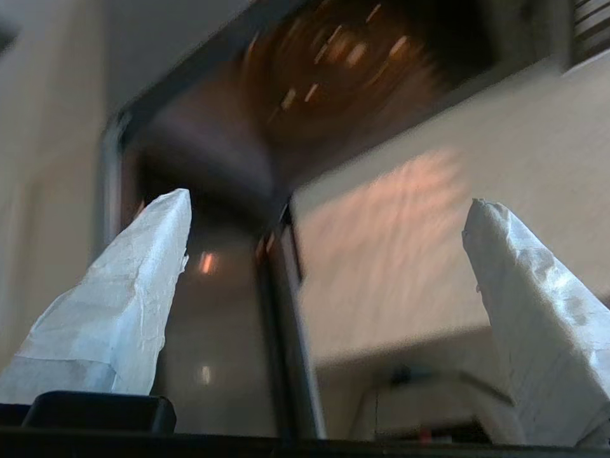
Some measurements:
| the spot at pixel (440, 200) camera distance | 473 mm |
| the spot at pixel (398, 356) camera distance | 483 mm |
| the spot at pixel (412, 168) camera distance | 498 mm |
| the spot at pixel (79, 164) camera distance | 934 mm |
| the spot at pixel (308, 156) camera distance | 547 mm |
